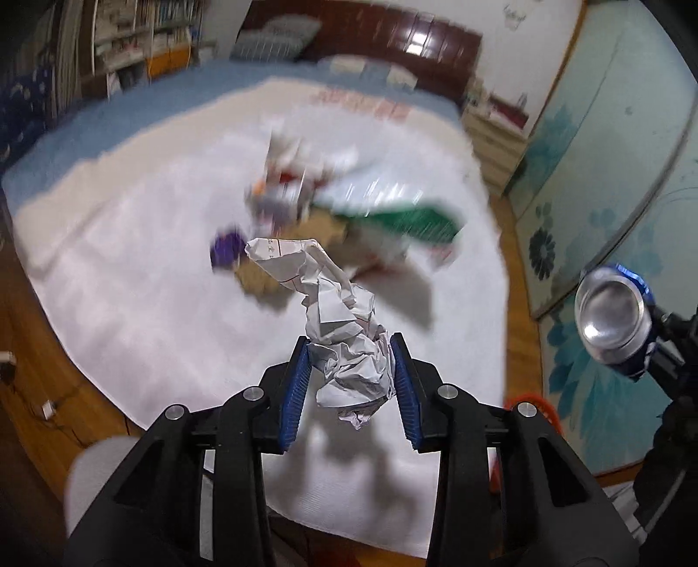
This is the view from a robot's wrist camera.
Q1. From where the camera stands, is the spot at (x=516, y=110) or the spot at (x=564, y=193) closer?
A1. The spot at (x=564, y=193)

Q2. Is the spot at (x=290, y=435) nearer the camera than the spot at (x=444, y=370) is? Return a boolean.
A2. True

Q3. How much is the distance from the spot at (x=340, y=331) to the spot at (x=564, y=193)?
A3. About 59.7 inches

Q4. Of the two, the spot at (x=340, y=331) and the spot at (x=280, y=308), which one is farther back?
A4. The spot at (x=280, y=308)

Q5. Can you measure the spot at (x=290, y=435) to the spot at (x=516, y=110)?
A5. About 86.5 inches

Q6. Work out how far the spot at (x=132, y=201) is from the camera's viewpoint.
A6. About 11.8 inches

